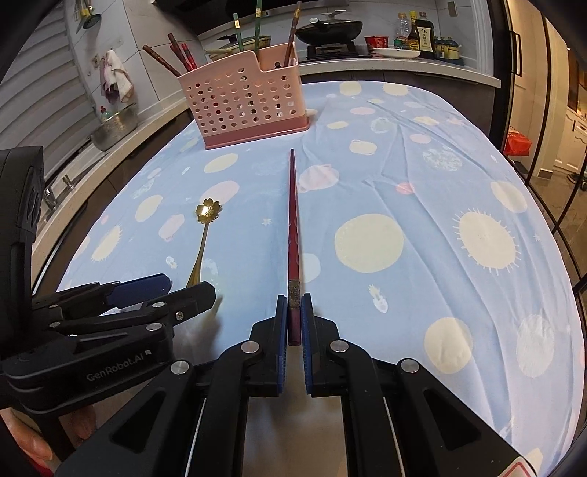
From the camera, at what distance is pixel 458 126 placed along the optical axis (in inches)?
10.36

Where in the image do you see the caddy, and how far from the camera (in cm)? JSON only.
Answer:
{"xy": [246, 97], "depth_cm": 27.5}

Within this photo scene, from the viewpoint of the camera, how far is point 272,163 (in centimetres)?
26.1

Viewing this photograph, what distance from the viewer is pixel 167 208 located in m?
0.25

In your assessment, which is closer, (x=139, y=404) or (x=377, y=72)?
(x=139, y=404)

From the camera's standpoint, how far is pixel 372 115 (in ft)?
1.05

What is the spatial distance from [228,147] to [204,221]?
18.0 cm

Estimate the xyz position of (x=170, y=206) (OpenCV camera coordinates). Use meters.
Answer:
(-0.157, -0.051, 0.254)

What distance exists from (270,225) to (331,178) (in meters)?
0.08

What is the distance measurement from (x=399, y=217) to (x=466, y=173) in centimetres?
11.9

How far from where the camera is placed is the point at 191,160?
1.096 feet

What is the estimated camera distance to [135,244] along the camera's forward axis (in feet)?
0.73

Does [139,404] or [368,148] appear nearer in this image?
[139,404]

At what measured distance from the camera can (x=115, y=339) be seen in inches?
2.40

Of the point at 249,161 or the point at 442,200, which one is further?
the point at 249,161

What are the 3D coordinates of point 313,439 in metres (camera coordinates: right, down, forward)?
(0.010, 0.099, 0.085)

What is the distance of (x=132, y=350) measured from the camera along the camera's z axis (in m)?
0.06

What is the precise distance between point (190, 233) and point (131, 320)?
0.473 feet
